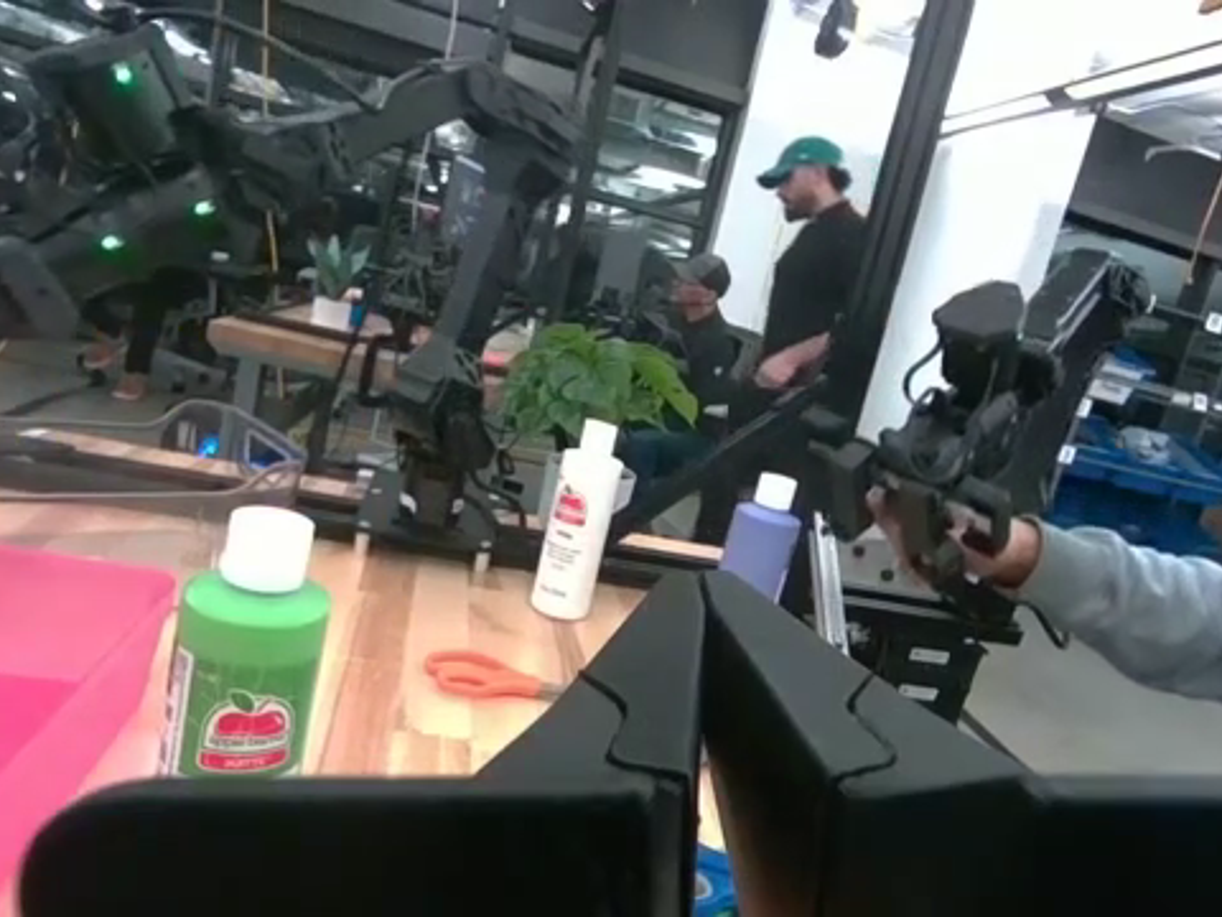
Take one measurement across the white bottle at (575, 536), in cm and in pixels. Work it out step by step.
Actual span ≈ 16.6 cm
Edges: (556, 618), (602, 422)
Span in pixels = sqrt((602 - 556)^2 + (618 - 422)^2) = 201 px
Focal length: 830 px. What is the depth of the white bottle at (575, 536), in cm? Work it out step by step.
Distance from the camera = focal length * actual span / span in pixels = 830 * 16.6 / 201 = 68.5 cm
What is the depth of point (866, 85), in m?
3.942
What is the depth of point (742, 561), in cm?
61.2
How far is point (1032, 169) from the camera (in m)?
3.670
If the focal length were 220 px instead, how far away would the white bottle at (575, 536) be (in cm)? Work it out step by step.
Distance from the camera = focal length * actual span / span in pixels = 220 * 16.6 / 201 = 18.2 cm
